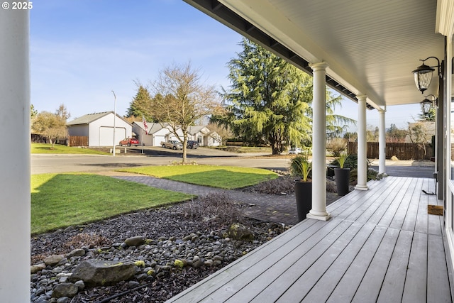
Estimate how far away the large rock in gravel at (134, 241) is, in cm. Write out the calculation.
Edges: (124, 242), (145, 240)
Real size ≈ 27.6 cm
Size in the image = √((145 - 124)² + (242 - 240)²) = 21 px
Focal length ≈ 260 px
Depth = focal length × real size / size in the image = 260 × 27.6 / 21 = 341.7 cm
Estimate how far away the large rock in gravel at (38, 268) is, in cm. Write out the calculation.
Edges: (30, 269), (45, 266)
Real size ≈ 16.2 cm
Size in the image = √((45 - 30)² + (269 - 266)²) = 15 px
Depth = focal length × real size / size in the image = 260 × 16.2 / 15 = 280.8 cm
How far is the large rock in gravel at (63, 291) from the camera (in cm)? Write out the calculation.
Edges: (52, 291), (78, 289)
Real size ≈ 22.3 cm
Size in the image = √((78 - 52)² + (291 - 289)²) = 26 px
Depth = focal length × real size / size in the image = 260 × 22.3 / 26 = 223.0 cm
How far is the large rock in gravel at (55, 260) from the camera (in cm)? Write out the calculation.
Edges: (44, 263), (64, 256)
Real size ≈ 23.8 cm
Size in the image = √((64 - 44)² + (263 - 256)²) = 21 px
Depth = focal length × real size / size in the image = 260 × 23.8 / 21 = 294.7 cm
